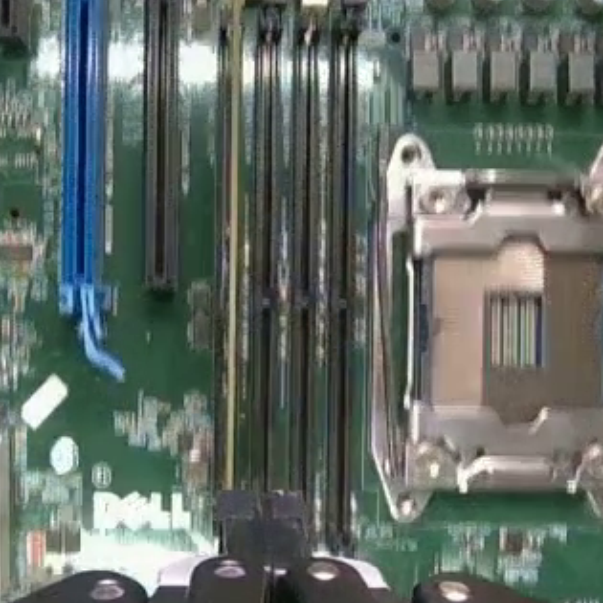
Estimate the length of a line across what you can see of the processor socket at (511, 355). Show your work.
Actual size ≈ 8.5 cm
Endpoints: (508, 171), (514, 490)
Size in pixels = √((514 − 508)² + (490 − 171)²) = 319 px
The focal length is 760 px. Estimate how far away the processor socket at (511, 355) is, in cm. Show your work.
Distance = focal length × actual size / size in pixels = 760 × 8.5 / 319 = 20.3 cm
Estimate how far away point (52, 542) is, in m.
0.20
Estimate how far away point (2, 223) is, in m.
0.20
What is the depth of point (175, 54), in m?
0.20
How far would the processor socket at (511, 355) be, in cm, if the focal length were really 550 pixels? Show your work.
Distance = focal length × actual size / size in pixels = 550 × 8.5 / 319 = 14.7 cm
